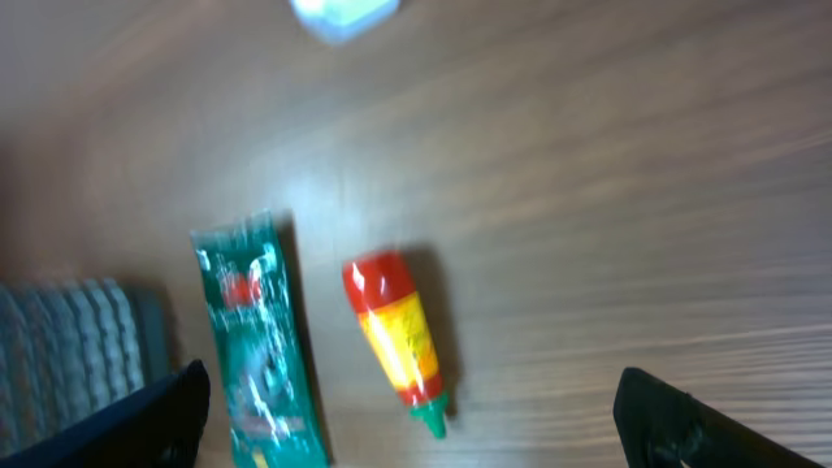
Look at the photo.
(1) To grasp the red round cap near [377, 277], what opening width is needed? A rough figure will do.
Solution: 6 cm
